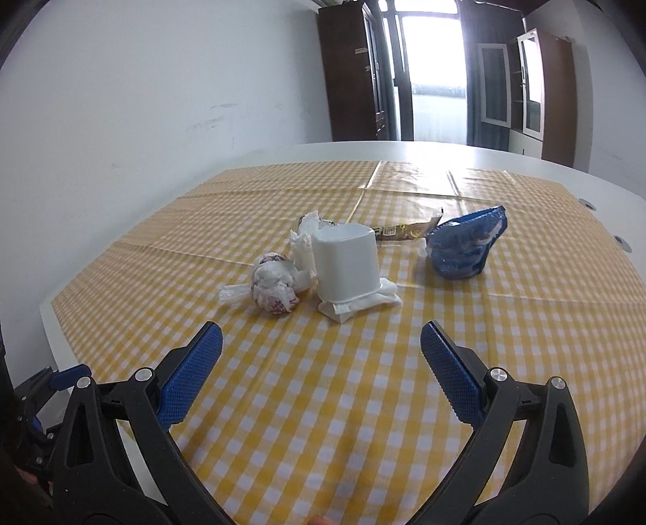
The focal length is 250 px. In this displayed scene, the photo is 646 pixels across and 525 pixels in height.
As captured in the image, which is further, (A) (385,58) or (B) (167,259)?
(A) (385,58)

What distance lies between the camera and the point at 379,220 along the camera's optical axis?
388 mm

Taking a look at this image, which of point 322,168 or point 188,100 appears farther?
point 188,100

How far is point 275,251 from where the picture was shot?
13.85 inches

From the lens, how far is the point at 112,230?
58.5 cm

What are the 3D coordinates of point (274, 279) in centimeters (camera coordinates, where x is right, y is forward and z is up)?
(-4.5, 23.5, -2.2)

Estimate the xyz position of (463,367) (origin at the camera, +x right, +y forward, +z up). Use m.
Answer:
(0.052, 0.073, -0.040)

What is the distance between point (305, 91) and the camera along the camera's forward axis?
1.647 meters

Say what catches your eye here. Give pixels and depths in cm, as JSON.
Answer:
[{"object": "blue crumpled bag", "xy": [464, 246], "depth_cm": 22.2}, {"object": "white cup", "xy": [347, 262], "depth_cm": 22.2}, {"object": "yellow checked cloth", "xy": [403, 395], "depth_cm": 16.1}, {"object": "brown wrapper", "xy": [407, 232], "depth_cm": 33.7}, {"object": "folded napkin", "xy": [363, 305], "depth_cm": 22.9}, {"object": "crumpled plastic ball", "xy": [274, 288], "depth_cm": 23.5}]

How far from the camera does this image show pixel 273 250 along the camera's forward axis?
355 millimetres

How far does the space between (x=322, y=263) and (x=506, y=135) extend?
10.647ft

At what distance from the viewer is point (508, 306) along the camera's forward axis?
20.5cm

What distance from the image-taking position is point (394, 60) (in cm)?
238.5

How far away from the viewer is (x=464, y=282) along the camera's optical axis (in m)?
0.248

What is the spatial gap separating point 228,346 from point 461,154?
34.80 inches

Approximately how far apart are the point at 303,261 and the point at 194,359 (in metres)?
0.182

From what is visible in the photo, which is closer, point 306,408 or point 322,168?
point 306,408

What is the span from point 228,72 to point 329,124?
4.656 feet
